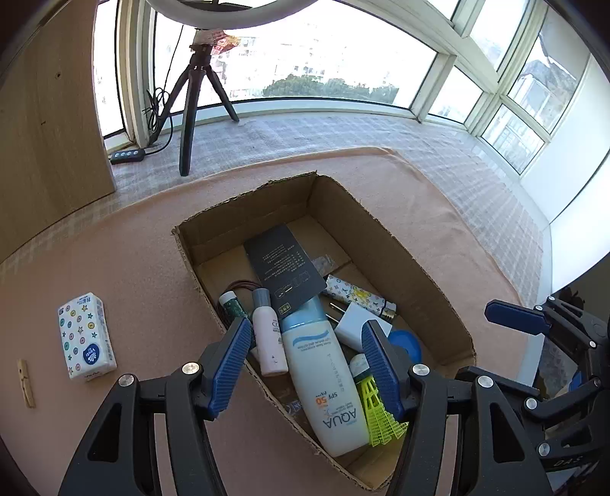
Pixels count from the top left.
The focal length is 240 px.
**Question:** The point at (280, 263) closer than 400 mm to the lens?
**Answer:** yes

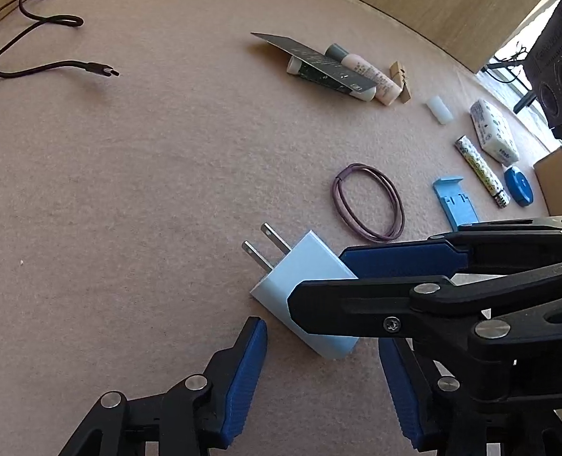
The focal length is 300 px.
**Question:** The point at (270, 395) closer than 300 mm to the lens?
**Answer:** yes

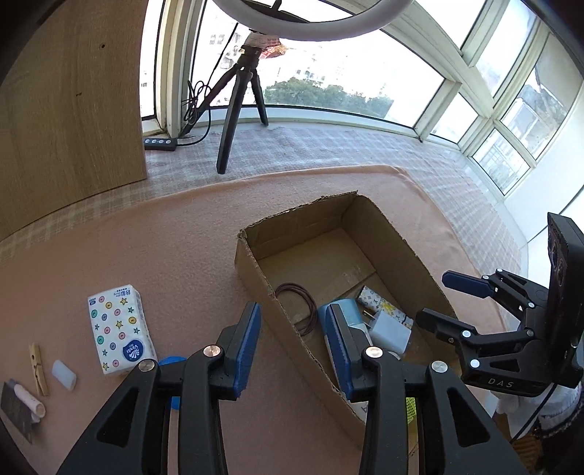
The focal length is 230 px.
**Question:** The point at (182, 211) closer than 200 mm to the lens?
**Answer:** no

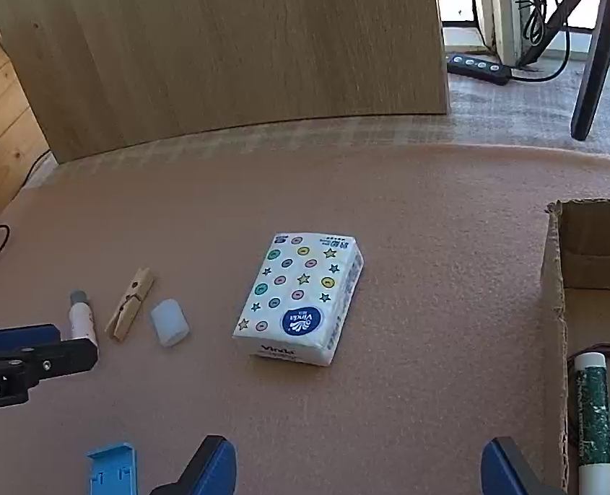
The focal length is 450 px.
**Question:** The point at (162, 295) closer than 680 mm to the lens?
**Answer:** yes

